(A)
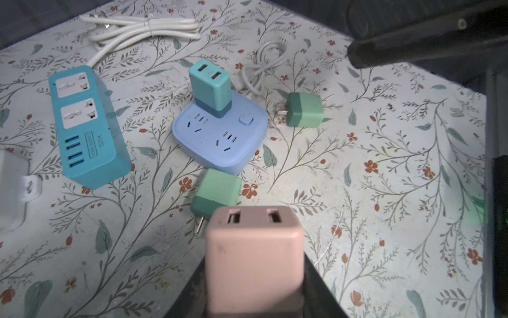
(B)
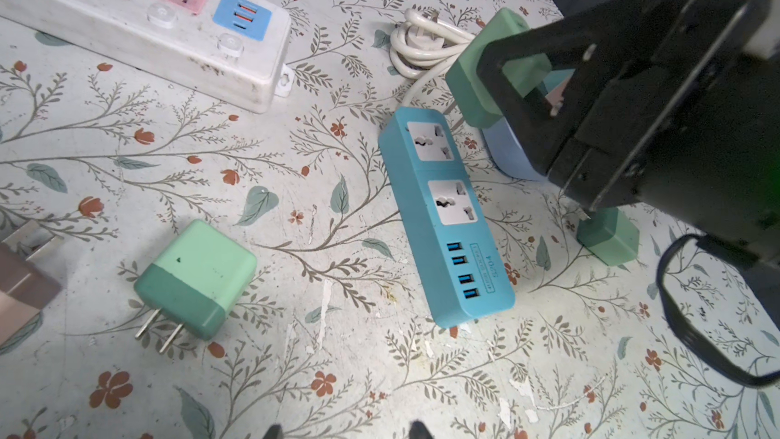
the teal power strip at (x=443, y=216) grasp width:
5.7cm
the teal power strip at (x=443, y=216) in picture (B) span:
15.6cm
